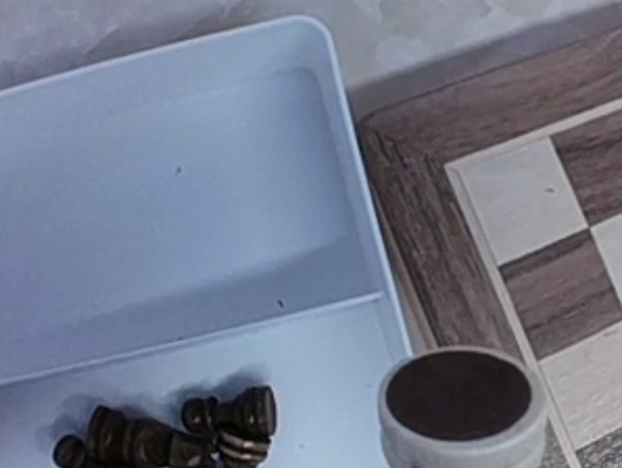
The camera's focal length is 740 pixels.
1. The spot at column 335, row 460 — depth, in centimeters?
The spot at column 335, row 460 sits about 22.2 centimeters away.
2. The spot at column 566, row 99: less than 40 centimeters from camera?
Yes
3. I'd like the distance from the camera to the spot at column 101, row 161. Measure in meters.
Somewhere near 0.235 meters.
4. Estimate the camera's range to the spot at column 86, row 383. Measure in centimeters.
Approximately 22.6 centimeters.
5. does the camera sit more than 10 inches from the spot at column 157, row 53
No
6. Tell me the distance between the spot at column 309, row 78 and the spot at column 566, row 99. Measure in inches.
Around 3.2 inches.
